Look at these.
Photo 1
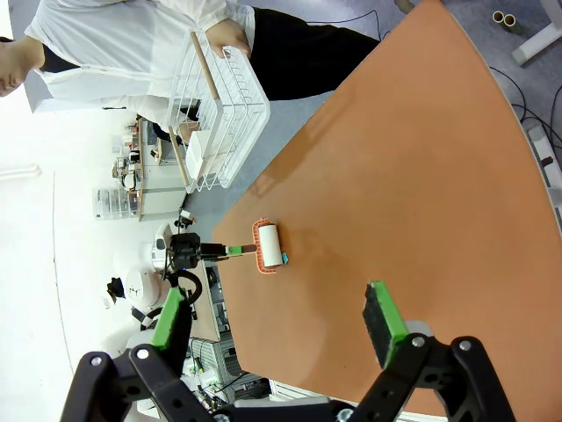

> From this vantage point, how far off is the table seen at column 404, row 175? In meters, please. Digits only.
0.46
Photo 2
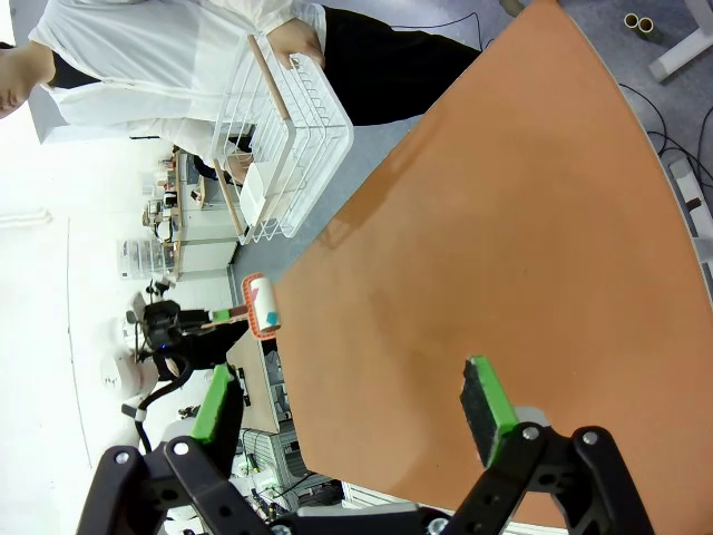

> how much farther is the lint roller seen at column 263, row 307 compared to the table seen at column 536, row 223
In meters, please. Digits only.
0.37
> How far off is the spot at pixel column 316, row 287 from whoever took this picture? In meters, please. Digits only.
1.02
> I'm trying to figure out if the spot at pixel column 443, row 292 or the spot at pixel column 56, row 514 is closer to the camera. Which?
spot at pixel column 443, row 292
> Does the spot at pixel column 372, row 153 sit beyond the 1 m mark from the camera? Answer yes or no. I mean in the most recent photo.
yes
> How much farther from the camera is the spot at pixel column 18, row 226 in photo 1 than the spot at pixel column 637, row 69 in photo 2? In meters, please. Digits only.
2.05
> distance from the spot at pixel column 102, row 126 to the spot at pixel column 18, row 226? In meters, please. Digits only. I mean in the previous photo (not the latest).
1.61
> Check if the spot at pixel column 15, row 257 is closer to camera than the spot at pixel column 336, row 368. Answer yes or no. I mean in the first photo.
no
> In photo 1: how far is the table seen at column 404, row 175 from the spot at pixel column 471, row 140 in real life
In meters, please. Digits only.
0.13
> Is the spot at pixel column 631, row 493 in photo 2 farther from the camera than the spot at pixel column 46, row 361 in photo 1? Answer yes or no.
no
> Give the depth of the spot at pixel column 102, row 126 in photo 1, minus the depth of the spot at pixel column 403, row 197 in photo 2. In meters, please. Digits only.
2.61
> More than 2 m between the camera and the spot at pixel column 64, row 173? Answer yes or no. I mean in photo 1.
yes
